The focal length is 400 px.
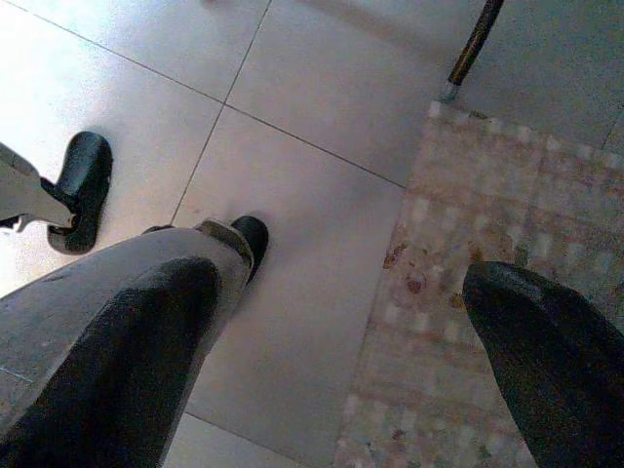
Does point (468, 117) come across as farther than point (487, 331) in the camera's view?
Yes

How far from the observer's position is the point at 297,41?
59.7 cm

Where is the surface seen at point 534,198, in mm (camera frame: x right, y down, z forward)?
(348, -51, 618)

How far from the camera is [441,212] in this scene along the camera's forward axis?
0.620m

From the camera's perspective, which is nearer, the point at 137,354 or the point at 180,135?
the point at 137,354

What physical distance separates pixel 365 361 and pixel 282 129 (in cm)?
38.9

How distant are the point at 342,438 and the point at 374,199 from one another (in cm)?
39.0

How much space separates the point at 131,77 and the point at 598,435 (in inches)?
26.83

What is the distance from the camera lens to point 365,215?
2.028 feet

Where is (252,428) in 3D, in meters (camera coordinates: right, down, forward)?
(-0.099, 0.319, 0.633)

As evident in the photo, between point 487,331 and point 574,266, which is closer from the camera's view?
point 487,331

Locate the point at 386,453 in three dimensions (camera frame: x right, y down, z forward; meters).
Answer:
(0.119, 0.364, 0.639)

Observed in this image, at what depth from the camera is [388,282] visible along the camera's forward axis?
625 mm

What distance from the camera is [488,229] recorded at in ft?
2.038

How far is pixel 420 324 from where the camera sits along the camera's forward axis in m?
0.628

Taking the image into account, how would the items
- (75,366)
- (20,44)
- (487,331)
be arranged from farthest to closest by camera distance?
(20,44), (487,331), (75,366)

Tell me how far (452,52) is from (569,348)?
0.630 m

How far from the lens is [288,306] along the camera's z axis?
2.043 ft

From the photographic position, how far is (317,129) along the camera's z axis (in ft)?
1.996

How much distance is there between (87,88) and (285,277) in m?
0.421

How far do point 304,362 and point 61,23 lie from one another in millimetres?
641

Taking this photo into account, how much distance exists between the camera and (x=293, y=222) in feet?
2.019

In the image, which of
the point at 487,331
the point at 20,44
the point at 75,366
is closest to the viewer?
the point at 75,366
